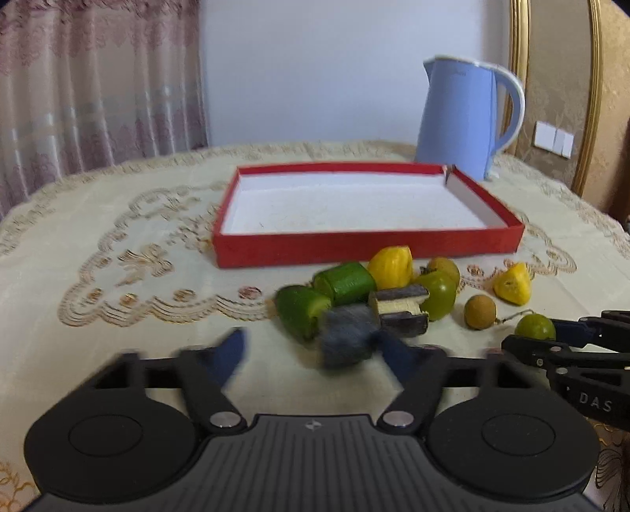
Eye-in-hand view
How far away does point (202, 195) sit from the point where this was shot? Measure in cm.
38.3 cm.
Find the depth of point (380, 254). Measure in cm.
21.1 cm.
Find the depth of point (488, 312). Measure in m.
0.190 m.
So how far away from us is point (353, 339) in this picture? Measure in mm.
157 mm.
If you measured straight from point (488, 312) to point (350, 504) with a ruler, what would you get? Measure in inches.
7.8 in.
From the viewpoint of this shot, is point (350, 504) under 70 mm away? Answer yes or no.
Yes.
